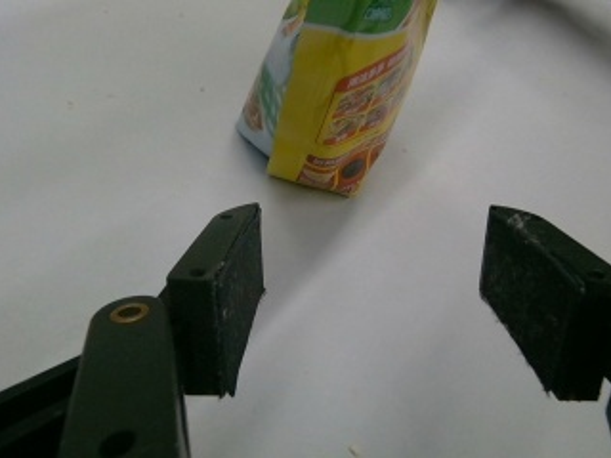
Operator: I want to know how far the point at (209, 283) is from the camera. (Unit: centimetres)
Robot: 7.3 cm
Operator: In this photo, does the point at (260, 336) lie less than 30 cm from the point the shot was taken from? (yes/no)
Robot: yes
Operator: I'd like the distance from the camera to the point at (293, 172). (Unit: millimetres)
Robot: 187 mm
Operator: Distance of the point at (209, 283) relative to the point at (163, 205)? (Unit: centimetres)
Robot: 12.5 cm
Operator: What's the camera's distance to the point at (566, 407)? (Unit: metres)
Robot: 0.188 m
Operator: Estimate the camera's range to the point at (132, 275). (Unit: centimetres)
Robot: 17.0 cm
